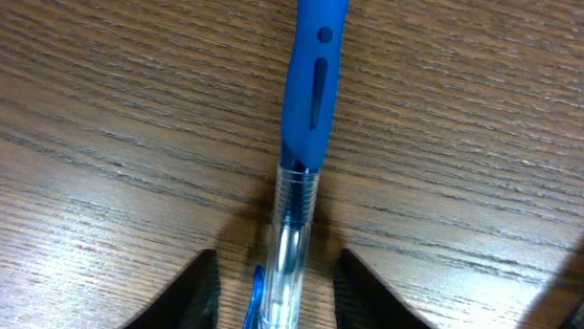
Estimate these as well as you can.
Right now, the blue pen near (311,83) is 5.3 cm from the gripper tips.
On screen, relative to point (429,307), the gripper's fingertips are higher.
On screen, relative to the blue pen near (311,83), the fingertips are lower.
